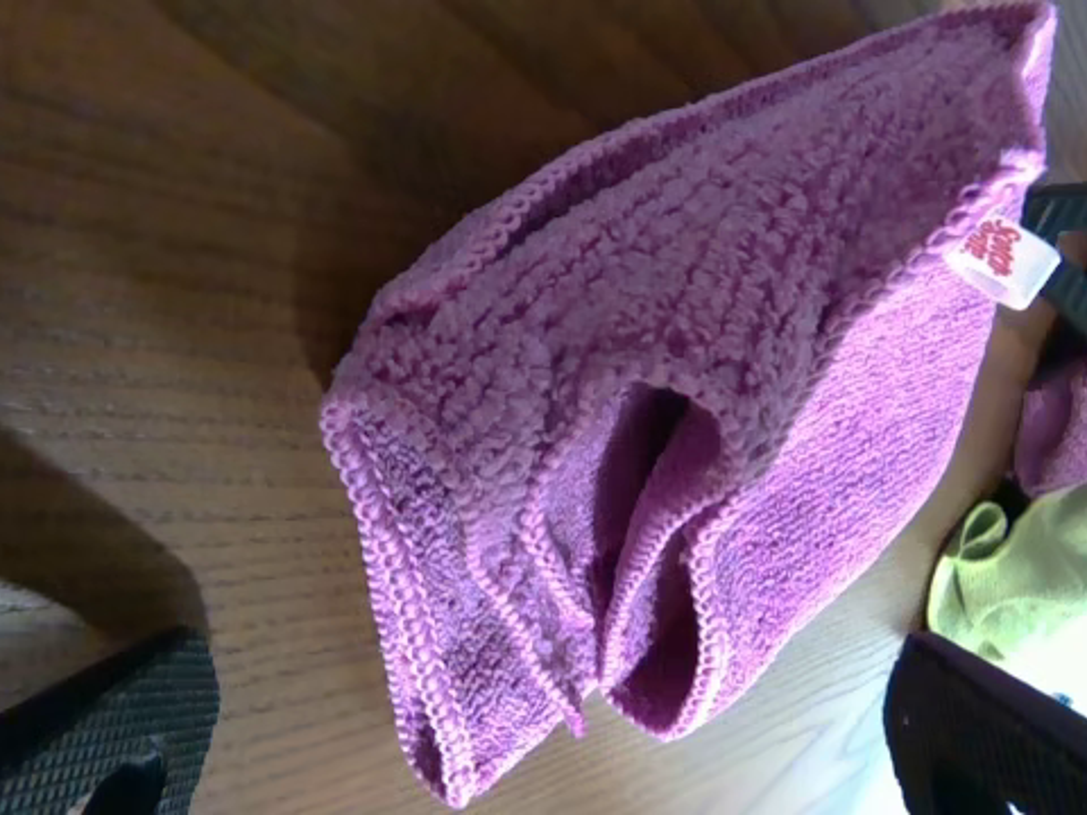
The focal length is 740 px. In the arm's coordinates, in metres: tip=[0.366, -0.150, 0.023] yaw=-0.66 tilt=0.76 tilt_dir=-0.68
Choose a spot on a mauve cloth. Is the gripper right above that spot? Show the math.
Mauve cloth: pixel (567, 553)
Where the gripper would land: (467, 611)
Offset right in the picture ~ 0.016 m
Offset up in the picture ~ 0.004 m
Picture right, in the arm's axes = (cos(yaw), sin(yaw)) = (cos(-0.66), sin(-0.66)) = (0.790, -0.613)
Picture up, in the arm's axes = (-sin(yaw), cos(yaw)) = (0.613, 0.790)
Move = offset right * picture right + offset up * picture up = 0.016 * (0.790, -0.613) + 0.004 * (0.613, 0.790) = (0.015, -0.007) m
Goal = tip + move = (0.366, -0.150) + (0.015, -0.007) = (0.381, -0.157) m
Length of the move = sqrt(0.015**2 + (-0.007)**2) = 0.017 m
Lined up (within 0.02 m)? 0.017 < 0.02, so yes
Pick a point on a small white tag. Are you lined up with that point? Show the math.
Small white tag: pixel (1004, 259)
Where the gripper would land: (467, 611)
Offset right in the picture ~ 0.083 m
Offset up in the picture ~ 0.043 m
Picture right, in the arm's axes = (cos(yaw), sin(yaw)) = (cos(-0.66), sin(-0.66)) = (0.790, -0.613)
Picture up, in the arm's axes = (-sin(yaw), cos(yaw)) = (0.613, 0.790)
Move = offset right * picture right + offset up * picture up = 0.083 * (0.790, -0.613) + 0.043 * (0.613, 0.790) = (0.092, -0.017) m
Goal = tip + move = (0.366, -0.150) + (0.092, -0.017) = (0.458, -0.167) m
Length of the move = sqrt(0.092**2 + (-0.017)**2) = 0.094 m
Lined up (within 0.02 m)? 0.094 >= 0.02, so no
